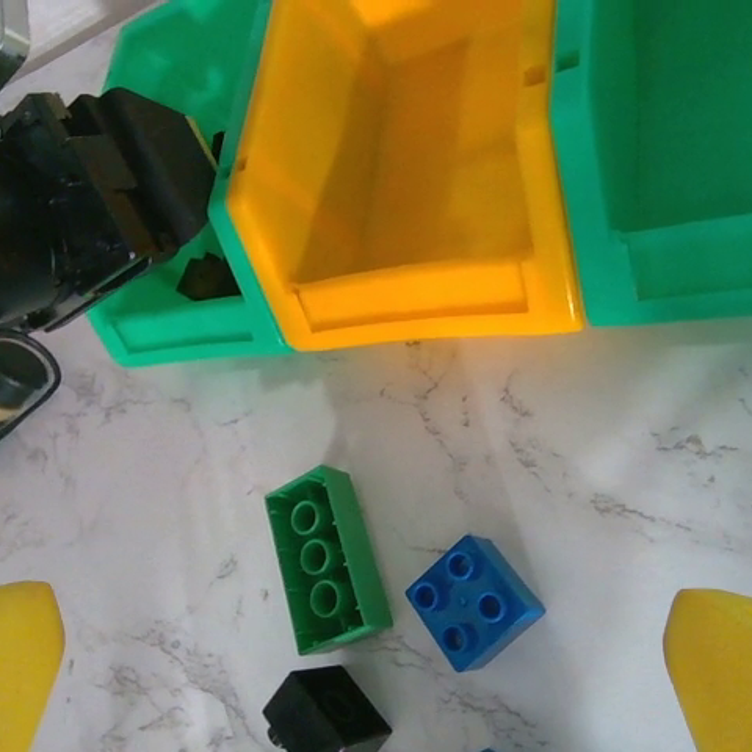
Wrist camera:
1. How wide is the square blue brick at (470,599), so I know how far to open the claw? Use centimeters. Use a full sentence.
From the image, the width of the square blue brick at (470,599) is estimated at 3.4cm.
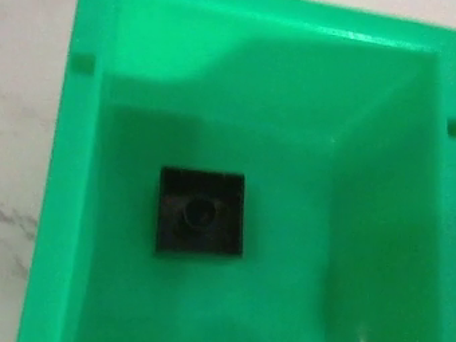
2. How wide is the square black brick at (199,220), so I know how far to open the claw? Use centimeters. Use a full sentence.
From the image, the width of the square black brick at (199,220) is estimated at 3.1cm.
